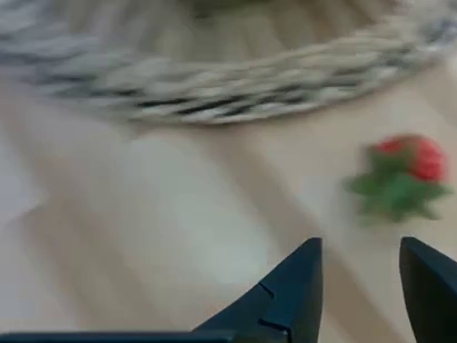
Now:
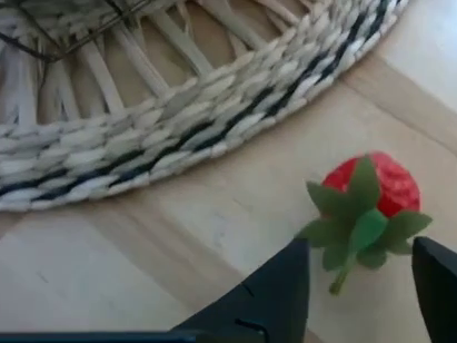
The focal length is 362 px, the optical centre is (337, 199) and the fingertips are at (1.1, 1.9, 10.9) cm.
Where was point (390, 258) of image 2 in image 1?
[413, 218]
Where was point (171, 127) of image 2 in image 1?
[273, 83]
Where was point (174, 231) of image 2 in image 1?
[257, 159]
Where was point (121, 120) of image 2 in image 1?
[238, 70]
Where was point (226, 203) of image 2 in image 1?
[300, 147]
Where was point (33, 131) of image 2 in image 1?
[179, 66]
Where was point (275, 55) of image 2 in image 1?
[363, 43]
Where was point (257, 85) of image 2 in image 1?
[341, 64]
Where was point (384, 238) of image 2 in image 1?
[413, 196]
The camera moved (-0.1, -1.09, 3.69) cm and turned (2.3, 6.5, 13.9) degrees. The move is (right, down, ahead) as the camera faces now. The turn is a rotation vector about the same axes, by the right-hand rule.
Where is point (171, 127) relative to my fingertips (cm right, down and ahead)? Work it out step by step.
Match in image 1: (273, 83)
Lens distortion: small
Corrected for the turn = (273, 83) rotated by (-2.3, -6.5, -13.9) degrees = (206, 119)
Parallax in x = 206 - 171 = 35 px
Pixels from centre = 206 - 337 = -131 px
Depth = (focal length · move right - pixels from centre · move ahead) / parallax = (362 · (-0.1) - (-131) · 3.69) / 35 = (-36.2 - (-483.39)) / 35 = 447.19 / 35 = 12.8 cm
Right of the camera = (x - centre x) · depth / focal length = (171 - 337) · 12.8 / 362 = -5.9 cm
Down from the camera = (y - centre y) · depth / focal length = (127 - 199) · 12.8 / 362 = -2.5 cm
From the fingertips = (right, down, depth) - fingertips = (-5.9, -2.5, 12.8) - (1.1, 1.9, 10.9) = (-7.0, -4.4, 1.9) cm
Between the fingers? no
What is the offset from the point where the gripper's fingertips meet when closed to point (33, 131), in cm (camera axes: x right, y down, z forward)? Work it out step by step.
Match in image 1: (179, 66)
Lens distortion: small
Corrected for the turn = (179, 66) rotated by (-2.3, -6.5, -13.9) degrees = (102, 123)
Parallax in x = 102 - 33 = 69 px
Pixels from centre = 102 - 337 = -235 px
Depth = (focal length · move right - pixels from centre · move ahead) / parallax = (362 · (-0.1) - (-235) · 3.69) / 69 = (-36.2 - (-867.15)) / 69 = 830.95 / 69 = 12.0 cm
Right of the camera = (x - centre x) · depth / focal length = (33 - 337) · 12.0 / 362 = -10.1 cm
Down from the camera = (y - centre y) · depth / focal length = (131 - 199) · 12.0 / 362 = -2.3 cm
From the fingertips = (right, down, depth) - fingertips = (-10.1, -2.3, 12.0) - (1.1, 1.9, 10.9) = (-11.2, -4.2, 1.1) cm
Between the fingers? no
